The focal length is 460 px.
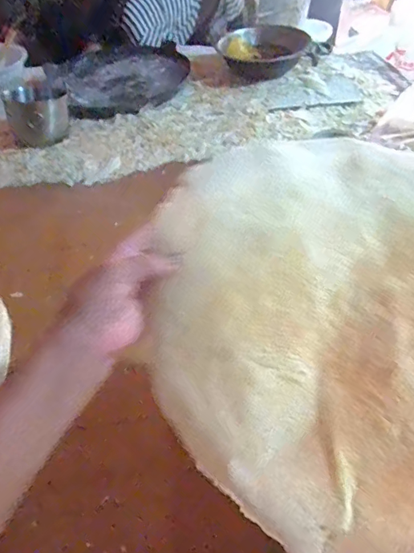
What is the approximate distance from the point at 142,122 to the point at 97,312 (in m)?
0.825

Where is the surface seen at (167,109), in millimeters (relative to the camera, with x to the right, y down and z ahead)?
(-98, -410, 1121)

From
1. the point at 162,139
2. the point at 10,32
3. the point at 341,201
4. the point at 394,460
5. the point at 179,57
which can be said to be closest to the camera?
the point at 394,460

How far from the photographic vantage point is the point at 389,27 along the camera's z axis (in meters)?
1.869

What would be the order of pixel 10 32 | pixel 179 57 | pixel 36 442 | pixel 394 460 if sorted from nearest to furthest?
1. pixel 394 460
2. pixel 36 442
3. pixel 10 32
4. pixel 179 57

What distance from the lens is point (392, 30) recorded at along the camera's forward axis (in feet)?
6.003

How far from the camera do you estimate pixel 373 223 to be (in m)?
0.418

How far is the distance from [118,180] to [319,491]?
0.814m

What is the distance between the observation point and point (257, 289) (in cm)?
37.9

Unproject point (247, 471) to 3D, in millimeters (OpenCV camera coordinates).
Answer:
(27, 133, 312)

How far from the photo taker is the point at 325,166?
442mm

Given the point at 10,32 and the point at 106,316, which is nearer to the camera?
the point at 106,316

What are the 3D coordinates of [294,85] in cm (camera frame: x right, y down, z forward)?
(23.1, -50.2, 119.6)

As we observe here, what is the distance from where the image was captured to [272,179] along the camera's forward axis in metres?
0.423

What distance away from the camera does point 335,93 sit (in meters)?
1.174

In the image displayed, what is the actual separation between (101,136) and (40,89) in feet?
0.535

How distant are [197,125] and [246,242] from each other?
0.757m

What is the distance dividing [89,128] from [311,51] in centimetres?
67.7

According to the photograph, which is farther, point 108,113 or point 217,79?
point 217,79

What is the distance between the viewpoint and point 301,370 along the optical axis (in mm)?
348

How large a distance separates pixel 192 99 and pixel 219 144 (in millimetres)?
208

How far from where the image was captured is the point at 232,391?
13.49 inches

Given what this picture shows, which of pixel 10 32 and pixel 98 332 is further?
pixel 10 32
